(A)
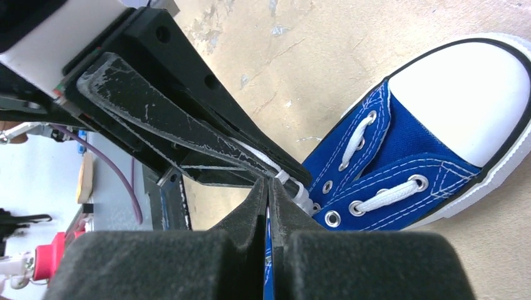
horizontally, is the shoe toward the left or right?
Right.

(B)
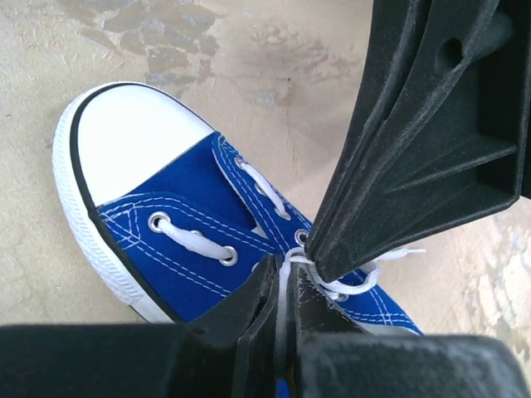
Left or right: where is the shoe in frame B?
Left.

